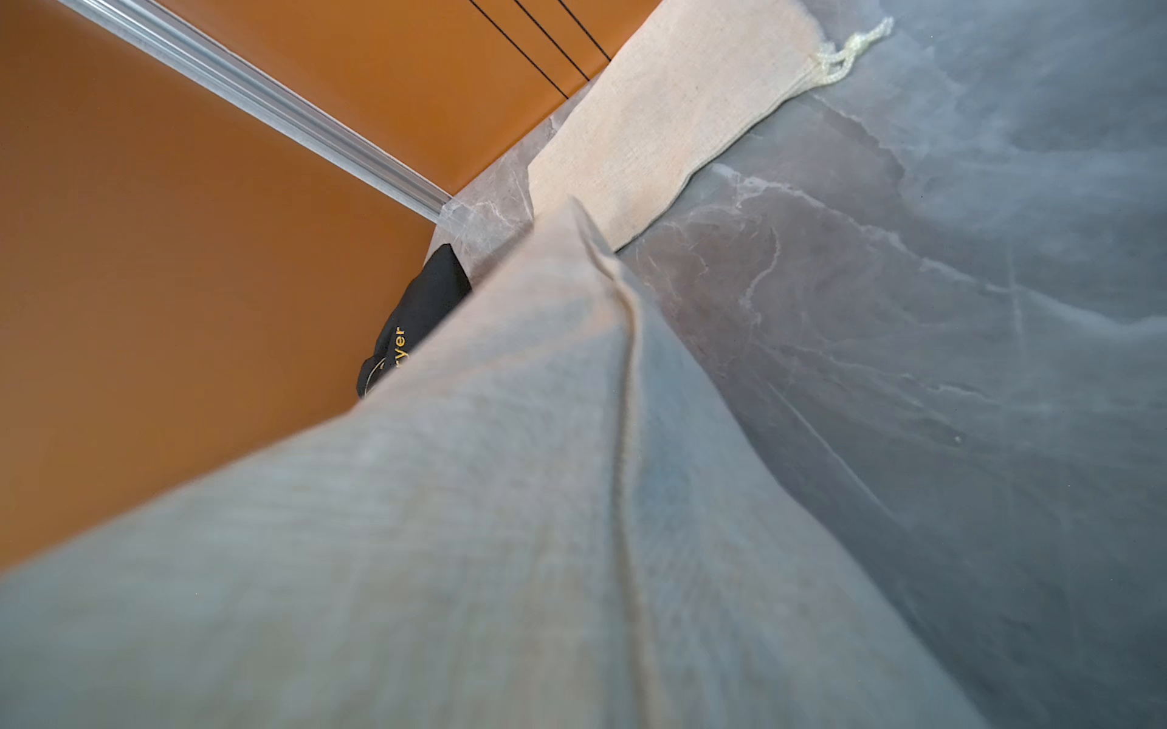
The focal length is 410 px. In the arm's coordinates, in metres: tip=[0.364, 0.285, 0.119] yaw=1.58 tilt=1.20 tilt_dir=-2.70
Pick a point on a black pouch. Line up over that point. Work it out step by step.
Black pouch: at (435, 292)
Where the gripper would land: (774, 603)
Error right in the image: about -0.204 m
Error up in the image: about 0.220 m
Image right, in the arm's axes = (cos(yaw), sin(yaw)) = (cos(1.58), sin(1.58)) = (-0.009, 1.000)
Image up, in the arm's axes = (-sin(yaw), cos(yaw)) = (-1.000, -0.009)
Move = error right * image right + error up * image up = -0.204 * (-0.009, 1.000) + 0.220 * (-1.000, -0.009) = (-0.218, -0.206) m
Target = tip + move = (0.364, 0.285) + (-0.218, -0.206) = (0.146, 0.079) m
Distance to move = sqrt((-0.218)^2 + (-0.206)^2) = 0.300 m
Lined up before the move (within 0.02 m)? 0.300 >= 0.02, so no
